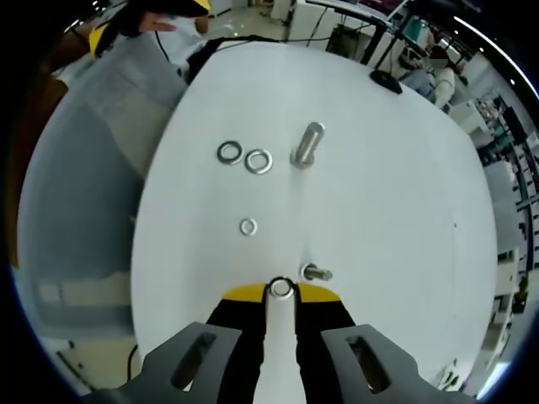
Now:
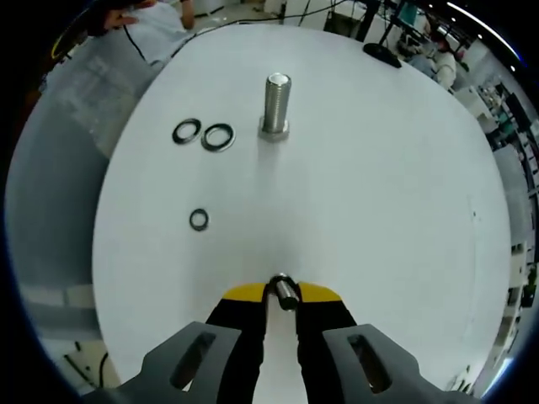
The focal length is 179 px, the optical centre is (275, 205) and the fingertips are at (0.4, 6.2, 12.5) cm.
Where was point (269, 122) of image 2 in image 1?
[301, 154]
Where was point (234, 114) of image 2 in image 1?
[269, 140]
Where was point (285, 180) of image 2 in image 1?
[311, 199]
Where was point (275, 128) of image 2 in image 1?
[305, 159]
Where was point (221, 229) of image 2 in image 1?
[264, 235]
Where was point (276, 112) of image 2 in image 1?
[308, 148]
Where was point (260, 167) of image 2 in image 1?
[293, 189]
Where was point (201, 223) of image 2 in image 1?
[250, 230]
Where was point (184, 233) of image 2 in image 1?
[234, 237]
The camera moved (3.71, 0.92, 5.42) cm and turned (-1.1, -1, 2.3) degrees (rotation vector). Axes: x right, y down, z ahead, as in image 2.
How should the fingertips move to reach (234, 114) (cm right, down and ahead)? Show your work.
Match in image 1: (269, 140)
Lens distortion: too large to triangulate
Depth by eye ≈ 17.3 cm
Right of the camera ≈ -4.5 cm
Down from the camera ≈ -10.0 cm
Offset = (right, down, depth) - fingertips = (-4.5, -10.0, 17.3) - (0.4, 6.2, 12.5) = (-4.9, -16.2, 4.8) cm
Between the fingers? no
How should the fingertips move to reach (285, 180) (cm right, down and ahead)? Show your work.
Match in image 1: (311, 199)
Lens distortion: small
Corrected for the turn = (311, 199) rotated by (1.1, 1, -2.3) degrees = (314, 194)
Parallax in x = 314 - 285 = 29 px
Pixels from centre = 314 - 275 = 39 px
Depth = (focal length * move right - pixels from centre * move ahead) / parallax = (179 * 3.71 - 39 * 5.42) / 29 = (664.09 - 211.38) / 29 = 452.71 / 29 = 15.6 cm
Right of the camera = (x - centre x) * depth / focal length = (285 - 275) * 15.6 / 179 = 0.9 cm
Down from the camera = (y - centre y) * depth / focal length = (180 - 205) * 15.6 / 179 = -2.2 cm
Offset = (right, down, depth) - fingertips = (0.9, -2.2, 15.6) - (0.4, 6.2, 12.5) = (0.5, -8.4, 3.1) cm
Between the fingers? no
